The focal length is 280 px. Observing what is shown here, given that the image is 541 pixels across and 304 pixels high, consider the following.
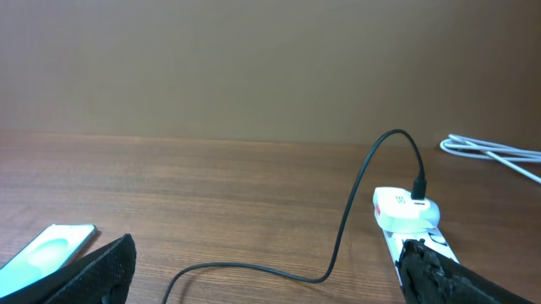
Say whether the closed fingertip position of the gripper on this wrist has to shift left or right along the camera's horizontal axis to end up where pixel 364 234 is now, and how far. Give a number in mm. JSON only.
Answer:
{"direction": "right", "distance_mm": 131}

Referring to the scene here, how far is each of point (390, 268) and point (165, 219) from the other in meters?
0.30

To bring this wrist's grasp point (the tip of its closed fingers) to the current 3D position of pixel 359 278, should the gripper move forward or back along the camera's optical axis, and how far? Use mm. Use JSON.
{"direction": "forward", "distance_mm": 210}

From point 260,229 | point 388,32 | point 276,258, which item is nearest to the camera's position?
point 276,258

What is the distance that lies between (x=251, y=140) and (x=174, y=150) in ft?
0.57

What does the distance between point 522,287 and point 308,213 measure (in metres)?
0.25

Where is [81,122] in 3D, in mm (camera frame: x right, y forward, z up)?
(-467, 683, 72)

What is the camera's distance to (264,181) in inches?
19.17

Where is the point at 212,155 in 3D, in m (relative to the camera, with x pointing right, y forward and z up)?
(-0.116, 0.581, -0.009)

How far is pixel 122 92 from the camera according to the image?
0.64 m

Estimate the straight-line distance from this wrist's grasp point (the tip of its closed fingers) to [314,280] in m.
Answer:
0.24

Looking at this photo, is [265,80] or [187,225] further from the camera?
[265,80]

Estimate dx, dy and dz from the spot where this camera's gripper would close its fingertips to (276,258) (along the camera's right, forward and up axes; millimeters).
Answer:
(11, 236, -95)

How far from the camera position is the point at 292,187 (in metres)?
0.47

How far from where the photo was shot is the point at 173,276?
30.7cm

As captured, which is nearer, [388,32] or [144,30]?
[388,32]

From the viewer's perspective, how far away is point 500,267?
0.32 m

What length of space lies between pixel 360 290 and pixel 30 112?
0.84m

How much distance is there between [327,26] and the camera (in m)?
0.53

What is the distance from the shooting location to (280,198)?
1.449ft

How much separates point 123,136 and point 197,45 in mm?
301

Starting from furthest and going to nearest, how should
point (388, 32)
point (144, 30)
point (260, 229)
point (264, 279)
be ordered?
1. point (144, 30)
2. point (388, 32)
3. point (260, 229)
4. point (264, 279)

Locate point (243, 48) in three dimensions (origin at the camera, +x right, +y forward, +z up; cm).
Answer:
(-4.9, 56.5, 21.2)

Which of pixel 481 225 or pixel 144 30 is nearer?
pixel 481 225

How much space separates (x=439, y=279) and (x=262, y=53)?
0.55 m

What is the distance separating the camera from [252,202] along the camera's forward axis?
435 millimetres

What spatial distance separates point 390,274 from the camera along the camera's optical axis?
12.18 inches
